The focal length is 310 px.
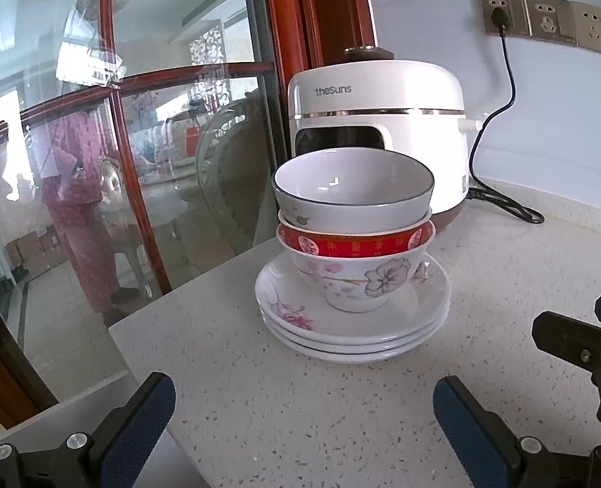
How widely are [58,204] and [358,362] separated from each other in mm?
431

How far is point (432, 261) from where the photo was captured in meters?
0.249

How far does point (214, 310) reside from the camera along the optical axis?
0.274m

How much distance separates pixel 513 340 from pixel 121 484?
253 millimetres

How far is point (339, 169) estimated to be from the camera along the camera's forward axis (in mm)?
256

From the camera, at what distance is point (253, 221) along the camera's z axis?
1.989 ft

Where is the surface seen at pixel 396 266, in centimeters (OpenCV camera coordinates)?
(6.2, 1.4, 19.3)

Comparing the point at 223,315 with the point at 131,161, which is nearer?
the point at 223,315

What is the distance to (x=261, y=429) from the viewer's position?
0.519 ft

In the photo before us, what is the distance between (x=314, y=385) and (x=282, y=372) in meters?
0.025

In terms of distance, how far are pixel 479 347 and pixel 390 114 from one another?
243mm

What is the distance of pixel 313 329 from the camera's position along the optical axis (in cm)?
20.8

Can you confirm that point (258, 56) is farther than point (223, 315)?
Yes

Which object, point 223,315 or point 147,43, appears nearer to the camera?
point 223,315

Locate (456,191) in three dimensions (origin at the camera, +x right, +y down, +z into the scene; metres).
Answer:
(0.197, -0.072, 0.357)

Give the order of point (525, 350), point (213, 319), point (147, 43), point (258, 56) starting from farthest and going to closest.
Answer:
point (258, 56) > point (147, 43) > point (213, 319) > point (525, 350)

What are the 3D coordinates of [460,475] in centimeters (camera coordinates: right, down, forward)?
(8.5, 11.6, 11.1)

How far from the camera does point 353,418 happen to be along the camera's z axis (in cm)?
15.9

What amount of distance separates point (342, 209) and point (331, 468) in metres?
0.143

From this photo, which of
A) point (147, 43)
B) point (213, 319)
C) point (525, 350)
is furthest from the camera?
point (147, 43)

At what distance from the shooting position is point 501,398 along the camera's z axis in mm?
148

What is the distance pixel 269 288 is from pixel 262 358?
56 millimetres

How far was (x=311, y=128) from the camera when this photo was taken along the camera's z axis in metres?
0.365
